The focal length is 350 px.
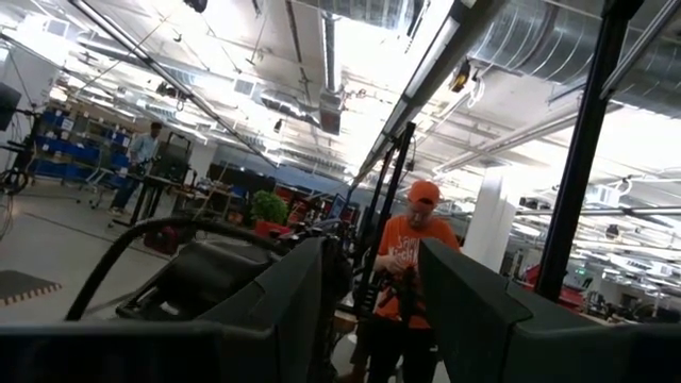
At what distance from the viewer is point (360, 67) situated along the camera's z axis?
4014mm

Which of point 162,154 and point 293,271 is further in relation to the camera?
point 162,154

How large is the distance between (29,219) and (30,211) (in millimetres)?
462

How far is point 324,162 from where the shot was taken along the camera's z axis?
596.7 centimetres

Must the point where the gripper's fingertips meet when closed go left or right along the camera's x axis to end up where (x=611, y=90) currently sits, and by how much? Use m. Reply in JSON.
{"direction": "right", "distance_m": 0.533}

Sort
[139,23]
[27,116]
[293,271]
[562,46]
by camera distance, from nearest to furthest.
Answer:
[293,271], [562,46], [27,116], [139,23]

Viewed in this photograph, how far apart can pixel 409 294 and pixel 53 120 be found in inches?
241.92

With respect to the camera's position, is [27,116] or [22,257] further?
[27,116]

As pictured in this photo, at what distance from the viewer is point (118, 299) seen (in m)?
3.10

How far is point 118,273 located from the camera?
3.64 metres

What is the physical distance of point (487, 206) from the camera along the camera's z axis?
209.56 inches

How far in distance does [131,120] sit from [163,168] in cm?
106.5

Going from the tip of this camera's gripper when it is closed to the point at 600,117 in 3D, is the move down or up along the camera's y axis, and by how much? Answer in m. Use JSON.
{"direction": "up", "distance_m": 0.174}

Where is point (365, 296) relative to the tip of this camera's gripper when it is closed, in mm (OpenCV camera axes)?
(117, 550, 1812)

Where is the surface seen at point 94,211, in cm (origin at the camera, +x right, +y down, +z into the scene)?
(-413.2, 28.1, 567.1)

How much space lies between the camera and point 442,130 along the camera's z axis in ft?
16.30

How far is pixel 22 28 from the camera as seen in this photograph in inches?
174.34

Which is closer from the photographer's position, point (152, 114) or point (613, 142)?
point (613, 142)

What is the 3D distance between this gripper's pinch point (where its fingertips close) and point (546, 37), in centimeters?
259.5

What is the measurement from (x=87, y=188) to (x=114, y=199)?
0.43m

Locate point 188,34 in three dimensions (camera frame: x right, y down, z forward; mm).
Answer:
(-2098, -2179, 4660)

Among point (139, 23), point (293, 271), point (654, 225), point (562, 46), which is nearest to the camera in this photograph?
point (293, 271)

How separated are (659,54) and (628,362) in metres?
2.79

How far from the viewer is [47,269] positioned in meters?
3.18

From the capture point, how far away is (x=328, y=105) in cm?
498.8

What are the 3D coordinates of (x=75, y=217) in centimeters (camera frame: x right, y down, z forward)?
(-393.5, 34.2, 500.9)

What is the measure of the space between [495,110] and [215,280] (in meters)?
4.41
